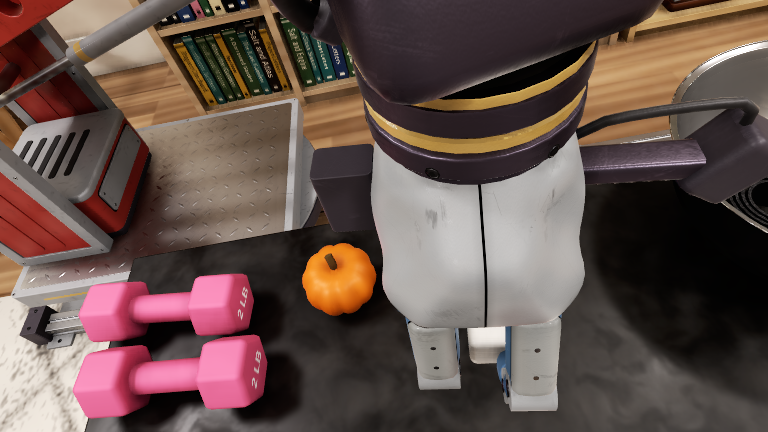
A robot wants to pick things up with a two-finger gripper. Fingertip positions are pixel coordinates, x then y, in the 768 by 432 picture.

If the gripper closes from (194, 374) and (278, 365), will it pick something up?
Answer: Yes

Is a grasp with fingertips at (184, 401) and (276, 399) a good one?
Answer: Yes

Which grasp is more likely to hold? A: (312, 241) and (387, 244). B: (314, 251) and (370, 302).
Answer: B

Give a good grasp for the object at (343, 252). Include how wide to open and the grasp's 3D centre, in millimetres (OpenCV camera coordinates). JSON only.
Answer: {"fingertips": [[314, 313], [360, 242]], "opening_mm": 88, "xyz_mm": [-46, 61, 461]}

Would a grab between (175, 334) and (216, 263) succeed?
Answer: No

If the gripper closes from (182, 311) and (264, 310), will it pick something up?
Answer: Yes

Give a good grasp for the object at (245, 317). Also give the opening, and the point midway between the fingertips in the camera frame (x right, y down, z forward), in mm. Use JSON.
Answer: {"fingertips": [[189, 339], [257, 275]], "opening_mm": 88, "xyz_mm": [-163, 92, 468]}

